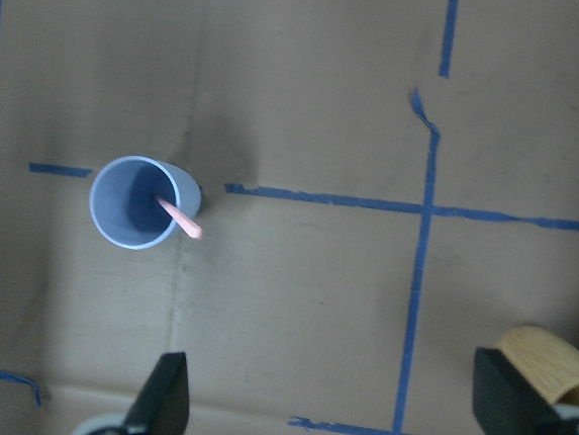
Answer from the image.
Prompt: How far apart are the jaw tips and the cup seen at <134, 202>?
a) 1428 millimeters
b) 171 millimeters
c) 705 millimeters
d) 348 millimeters
Response: d

